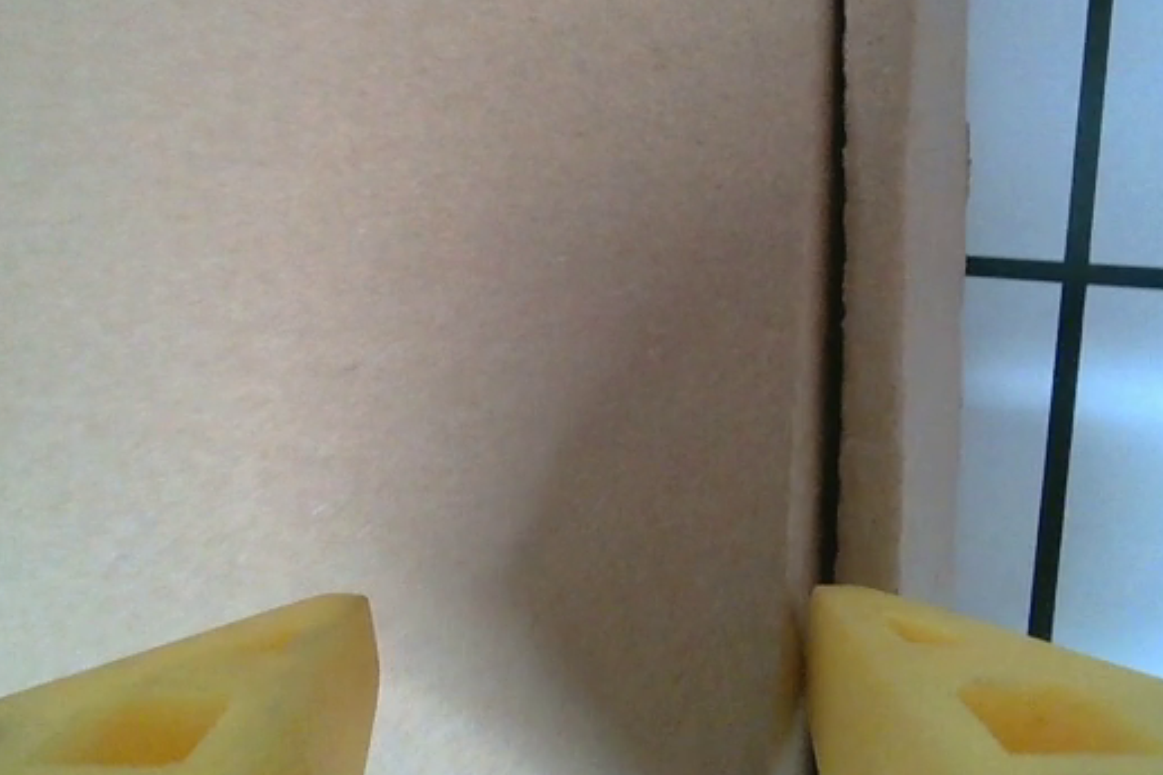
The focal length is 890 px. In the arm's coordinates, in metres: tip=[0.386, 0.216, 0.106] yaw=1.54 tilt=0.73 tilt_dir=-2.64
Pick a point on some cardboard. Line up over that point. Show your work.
Cardboard: pixel (349, 221)
Going straight down, the gripper lands at: (635, 614)
Gap right in the picture ~ -0.047 m
Gap up in the picture ~ 0.055 m
Picture right, in the arm's axes = (cos(yaw), sin(yaw)) = (cos(1.54), sin(1.54)) = (0.031, 1.000)
Picture up, in the arm's axes = (-sin(yaw), cos(yaw)) = (-1.000, 0.031)
Move = gap right * picture right + gap up * picture up = -0.047 * (0.031, 1.000) + 0.055 * (-1.000, 0.031) = (-0.056, -0.045) m
Goal = tip + move = (0.386, 0.216) + (-0.056, -0.045) = (0.330, 0.171) m
Distance to move = sqrt((-0.056)**2 + (-0.045)**2) = 0.072 m
Lined up before the move (within 0.02 m)? 0.072 >= 0.02, so no
